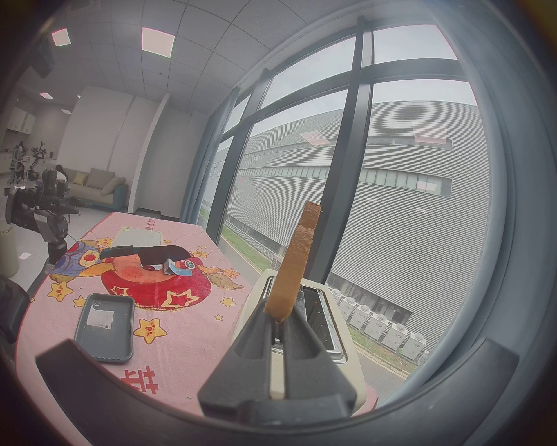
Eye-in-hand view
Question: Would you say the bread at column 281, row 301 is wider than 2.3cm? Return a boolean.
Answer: False

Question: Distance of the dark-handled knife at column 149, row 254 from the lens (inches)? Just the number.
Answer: 14.3

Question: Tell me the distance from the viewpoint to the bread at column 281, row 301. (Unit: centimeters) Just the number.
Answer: 6.9

